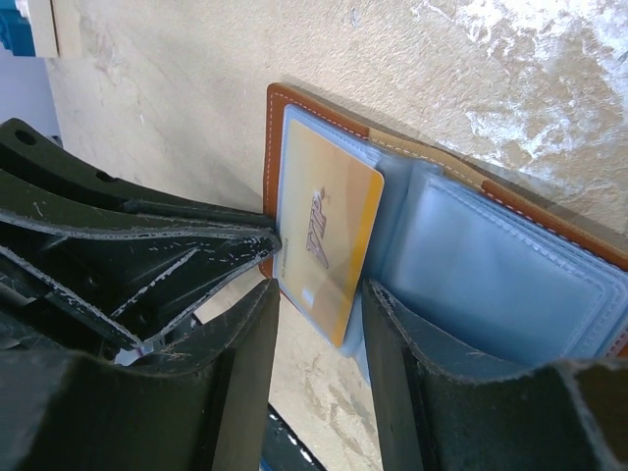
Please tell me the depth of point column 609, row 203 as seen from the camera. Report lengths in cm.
9.3 cm

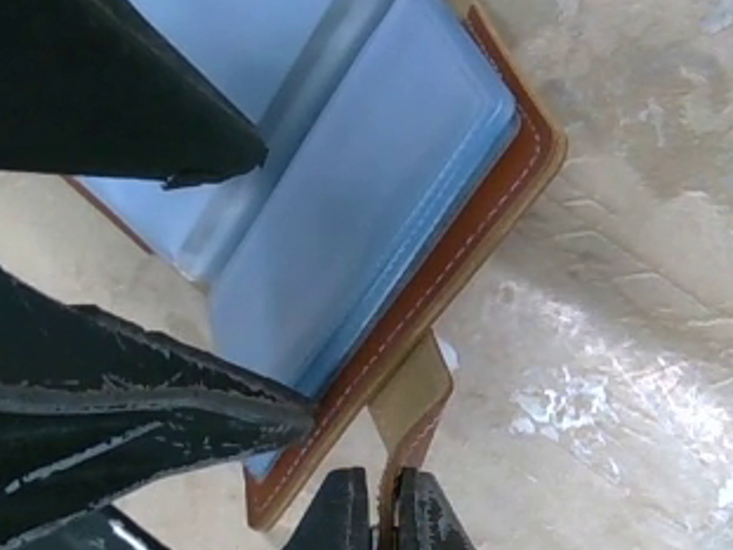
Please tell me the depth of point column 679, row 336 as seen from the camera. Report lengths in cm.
20.5 cm

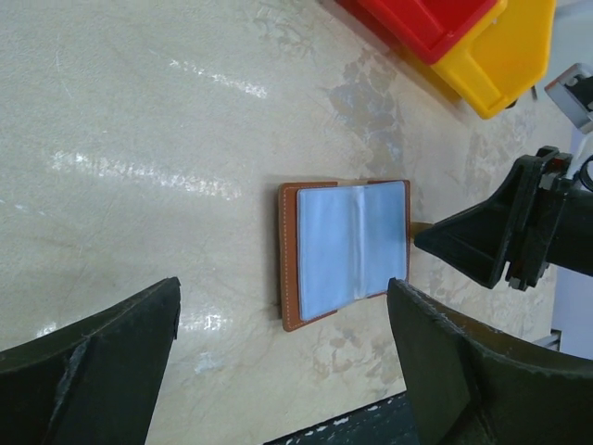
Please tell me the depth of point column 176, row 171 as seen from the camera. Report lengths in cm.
20.8 cm

